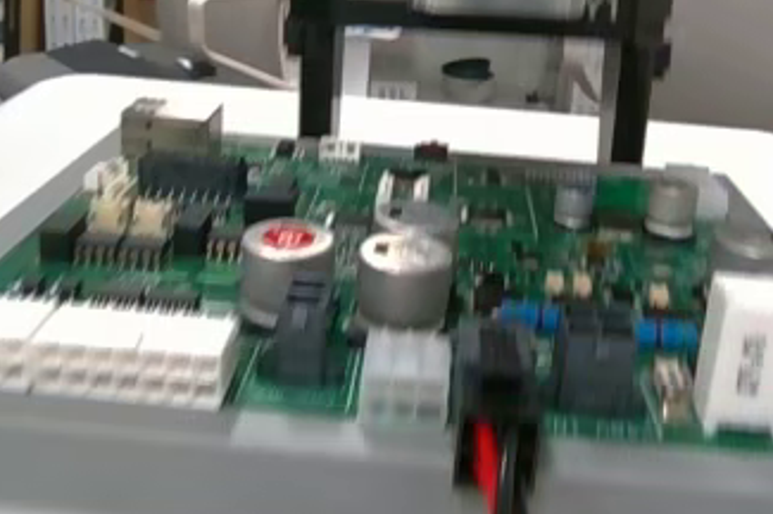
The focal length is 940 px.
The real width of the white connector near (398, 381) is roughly 0.015 m.
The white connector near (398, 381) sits 0.151 m from the camera.
